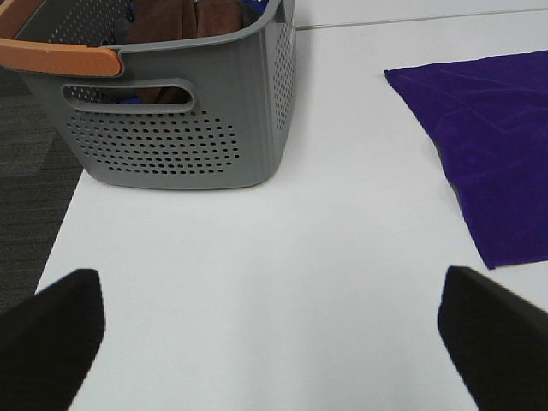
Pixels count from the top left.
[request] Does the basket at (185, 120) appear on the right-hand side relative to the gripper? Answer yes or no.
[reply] No.
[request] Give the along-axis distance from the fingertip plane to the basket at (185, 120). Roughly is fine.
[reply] 29 centimeters.
